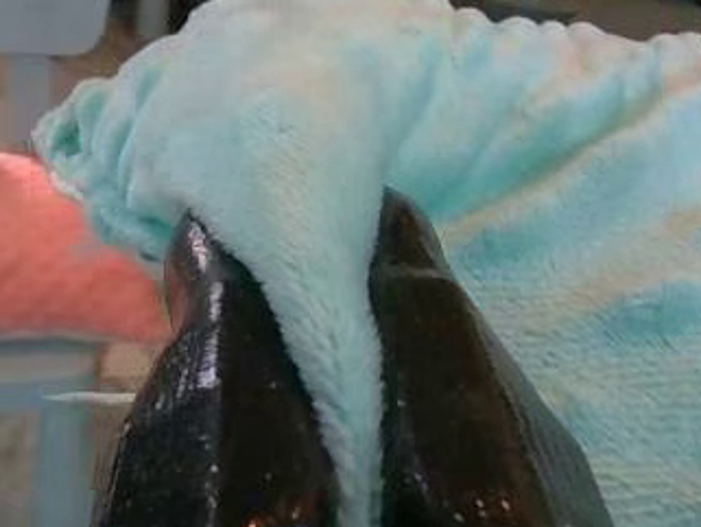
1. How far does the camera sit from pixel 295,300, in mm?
Its depth is about 67 millimetres.
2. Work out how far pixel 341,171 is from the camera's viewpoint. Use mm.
Roughly 79 millimetres.
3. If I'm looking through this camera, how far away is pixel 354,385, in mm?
About 65 millimetres from the camera.
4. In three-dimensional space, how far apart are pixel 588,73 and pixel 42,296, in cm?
They're about 70.0 centimetres apart.
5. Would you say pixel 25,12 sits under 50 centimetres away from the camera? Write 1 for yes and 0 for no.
0
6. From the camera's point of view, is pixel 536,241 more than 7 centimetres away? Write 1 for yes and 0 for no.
1
